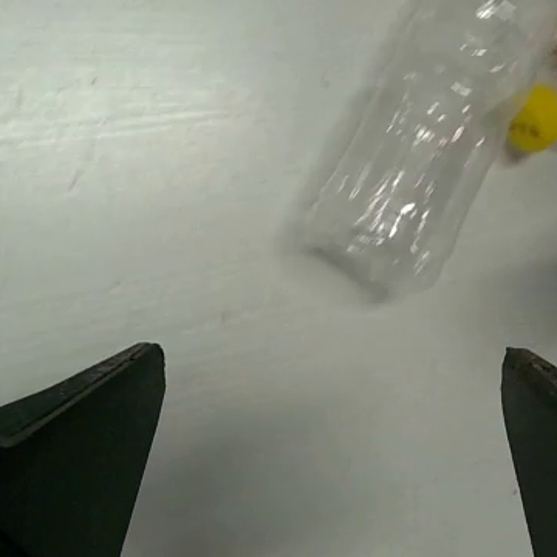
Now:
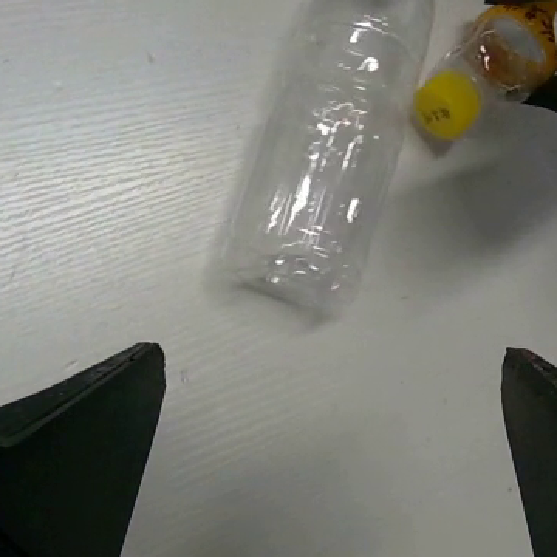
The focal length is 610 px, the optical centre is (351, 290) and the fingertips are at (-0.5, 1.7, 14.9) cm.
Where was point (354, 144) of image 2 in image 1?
[448, 132]
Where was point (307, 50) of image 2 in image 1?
[422, 24]
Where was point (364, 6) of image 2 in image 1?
out of view
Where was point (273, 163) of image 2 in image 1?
[364, 133]
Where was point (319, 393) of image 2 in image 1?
[360, 367]
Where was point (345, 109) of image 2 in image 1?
[447, 94]
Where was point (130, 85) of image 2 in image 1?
[228, 13]
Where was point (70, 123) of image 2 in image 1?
[158, 37]
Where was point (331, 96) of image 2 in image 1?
[435, 78]
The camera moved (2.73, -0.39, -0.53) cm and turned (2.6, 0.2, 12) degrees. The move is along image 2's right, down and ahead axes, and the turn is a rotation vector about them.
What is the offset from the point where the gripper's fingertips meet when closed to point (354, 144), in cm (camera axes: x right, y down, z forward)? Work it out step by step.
Same point in image 1: (448, 132)
Lens distortion: small
With the camera's turn undone = (448, 132) rotated by (-2.6, -0.2, -12) degrees = (413, 145)
Parallax in x = 413 − 354 = 59 px
Pixels from centre = 413 − 351 = 62 px
Depth = (focal length × move right − pixels from centre × move ahead) ÷ parallax = (610 × 2.73 − 62 × (-0.53)) ÷ 59 = (1665.3 − (-32.86)) ÷ 59 = 1698.16 ÷ 59 = 28.8 cm
Right of the camera = (x − centre x) × depth ÷ focal length = (354 − 351) × 28.8 ÷ 610 = 0.1 cm
Down from the camera = (y − centre y) × depth ÷ focal length = (144 − 290) × 28.8 ÷ 610 = -6.9 cm
From the fingertips = (right, down, depth) − fingertips = (0.1, -6.9, 28.8) − (-0.5, 1.7, 14.9) = (0.6, -8.6, 13.9) cm
Between the fingers? no
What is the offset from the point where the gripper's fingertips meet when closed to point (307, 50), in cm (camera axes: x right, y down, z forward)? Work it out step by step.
Same point in image 1: (422, 24)
Lens distortion: small
With the camera's turn undone = (422, 24) rotated by (-2.6, -0.2, -12) degrees = (366, 48)
Parallax in x = 366 − 307 = 59 px
Pixels from centre = 366 − 351 = 15 px
Depth = (focal length × move right − pixels from centre × move ahead) ÷ parallax = (610 × 2.73 − 15 × (-0.53)) ÷ 59 = (1665.3 − (-7.95)) ÷ 59 = 1673.25 ÷ 59 = 28.4 cm
Right of the camera = (x − centre x) × depth ÷ focal length = (307 − 351) × 28.4 ÷ 610 = -2.0 cm
Down from the camera = (y − centre y) × depth ÷ focal length = (50 − 290) × 28.4 ÷ 610 = -11.2 cm
From the fingertips = (right, down, depth) − fingertips = (-2.0, -11.2, 28.4) − (-0.5, 1.7, 14.9) = (-1.5, -12.9, 13.5) cm
Between the fingers? no
